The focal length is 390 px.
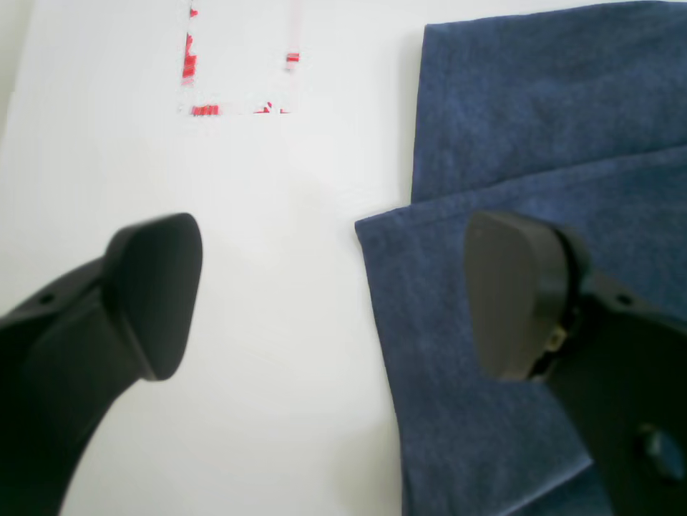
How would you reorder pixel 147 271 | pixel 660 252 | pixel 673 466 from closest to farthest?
pixel 673 466, pixel 147 271, pixel 660 252

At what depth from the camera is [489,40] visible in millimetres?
227

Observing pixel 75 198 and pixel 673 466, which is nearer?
pixel 673 466

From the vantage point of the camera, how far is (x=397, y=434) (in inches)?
7.83

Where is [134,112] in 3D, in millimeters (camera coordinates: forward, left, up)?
(266, 143, 99)

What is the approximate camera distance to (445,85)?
228 millimetres

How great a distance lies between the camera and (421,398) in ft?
0.644

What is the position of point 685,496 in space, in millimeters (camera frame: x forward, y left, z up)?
(53, -48, -33)

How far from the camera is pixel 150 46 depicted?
27.5cm

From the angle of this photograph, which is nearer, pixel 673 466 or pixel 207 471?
pixel 673 466

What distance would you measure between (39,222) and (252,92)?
17.0 cm

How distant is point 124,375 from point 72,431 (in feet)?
0.047

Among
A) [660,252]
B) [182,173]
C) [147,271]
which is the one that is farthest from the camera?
[182,173]

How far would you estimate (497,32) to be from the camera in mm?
227

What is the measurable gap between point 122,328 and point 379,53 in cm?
22.9

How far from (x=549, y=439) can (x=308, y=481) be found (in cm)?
12.2

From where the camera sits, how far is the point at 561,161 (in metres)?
0.207

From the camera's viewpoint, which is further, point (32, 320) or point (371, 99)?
point (371, 99)

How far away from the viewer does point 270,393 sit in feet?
0.707

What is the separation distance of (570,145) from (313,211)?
0.473 ft

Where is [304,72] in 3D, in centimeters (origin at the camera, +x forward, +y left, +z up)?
(25.0, 2.5, 11.9)

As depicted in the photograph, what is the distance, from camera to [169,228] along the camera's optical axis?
0.090 metres

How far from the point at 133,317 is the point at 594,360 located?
0.087 meters
